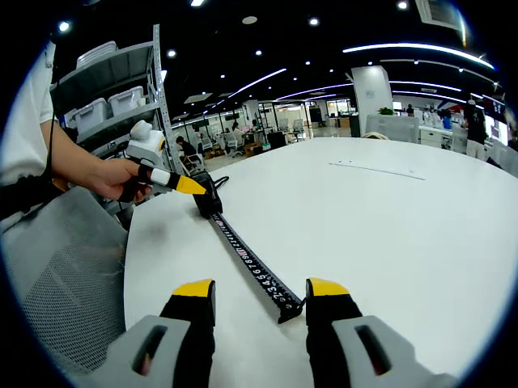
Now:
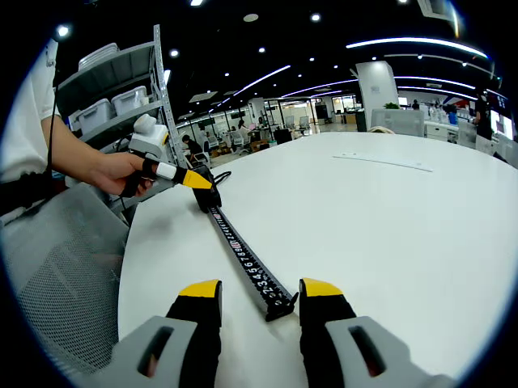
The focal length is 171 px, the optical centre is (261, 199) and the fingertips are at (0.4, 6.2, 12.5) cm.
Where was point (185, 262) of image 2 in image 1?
[190, 268]
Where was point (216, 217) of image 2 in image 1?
[219, 223]
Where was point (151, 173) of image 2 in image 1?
[147, 179]
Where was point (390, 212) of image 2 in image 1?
[385, 221]
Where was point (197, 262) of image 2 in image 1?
[203, 267]
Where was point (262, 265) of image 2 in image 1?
[270, 272]
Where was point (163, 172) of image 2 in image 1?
[157, 178]
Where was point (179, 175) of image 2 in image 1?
[172, 180]
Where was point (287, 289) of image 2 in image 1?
[295, 294]
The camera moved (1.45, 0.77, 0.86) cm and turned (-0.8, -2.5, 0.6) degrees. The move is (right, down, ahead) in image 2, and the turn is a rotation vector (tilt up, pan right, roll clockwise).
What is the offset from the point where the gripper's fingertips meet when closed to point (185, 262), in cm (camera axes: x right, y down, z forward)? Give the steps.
Match in image 1: (190, 268)
Lens distortion: significant, but it mostly cancels in the depth
Corrected for the turn = (190, 268) rotated by (0.8, 2.5, -0.6) degrees = (200, 265)
Parallax in x = 200 - 185 = 15 px
Pixels from centre = 200 - 261 = -61 px
Depth = (focal length * move right - pixels from centre * move ahead) / parallax = (171 * 1.45 - (-61) * 0.86) / 15 = (247.95 - (-52.46)) / 15 = 300.41 / 15 = 20.0 cm
Right of the camera ~ -10.0 cm
Down from the camera ~ 8.2 cm
From the fingertips = (right, down, depth) - fingertips = (-10.0, 8.2, 20.0) - (0.4, 6.2, 12.5) = (-10.4, 2.0, 7.5) cm
Between the fingers? no
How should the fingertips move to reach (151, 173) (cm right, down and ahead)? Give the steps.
Match in image 1: (147, 179)
Lens distortion: too large to triangulate
Depth by eye ~ 24.7 cm
Right of the camera ~ -18.7 cm
Down from the camera ~ -4.5 cm
From the fingertips = (right, down, depth) - fingertips = (-18.7, -4.5, 24.7) - (0.4, 6.2, 12.5) = (-19.1, -10.7, 12.2) cm
Between the fingers? no
